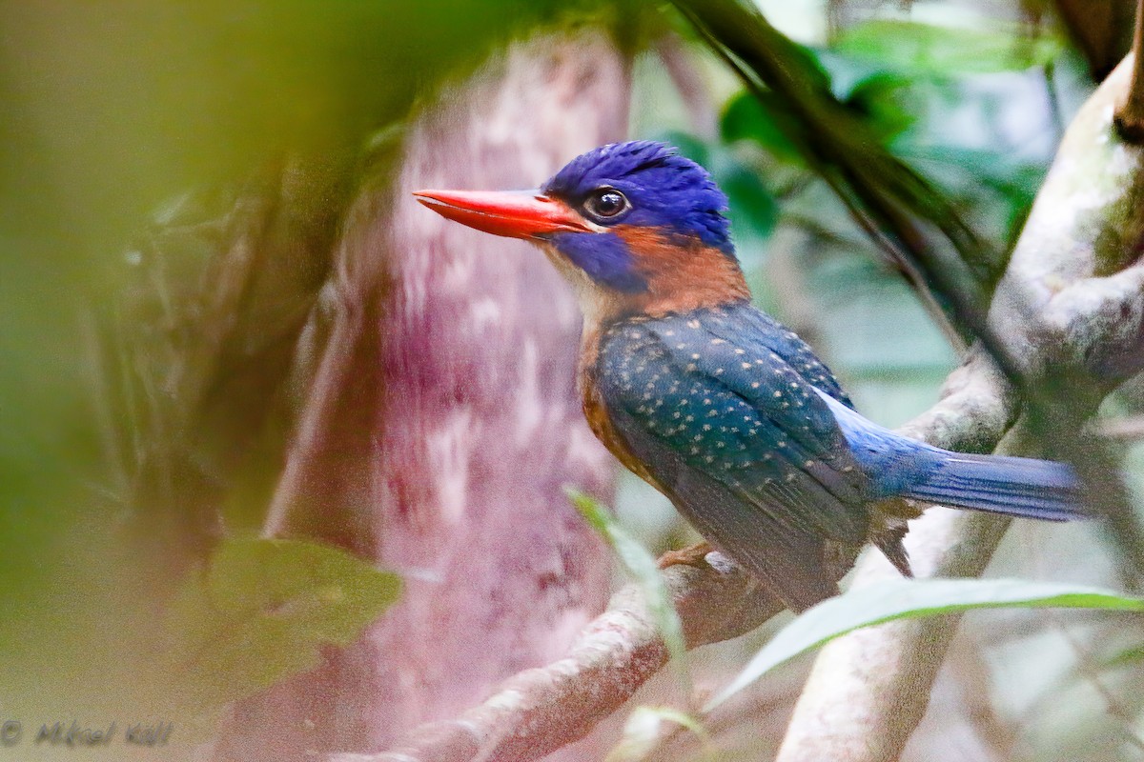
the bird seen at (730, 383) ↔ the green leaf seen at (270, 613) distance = 6.2 in
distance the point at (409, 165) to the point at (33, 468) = 5.6 in
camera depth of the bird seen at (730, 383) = 16.6 in
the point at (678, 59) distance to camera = 16.6 in
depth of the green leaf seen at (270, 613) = 14.9 in
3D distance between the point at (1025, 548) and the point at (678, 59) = 7.4 in
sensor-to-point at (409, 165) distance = 16.1 in
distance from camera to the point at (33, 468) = 14.0 in
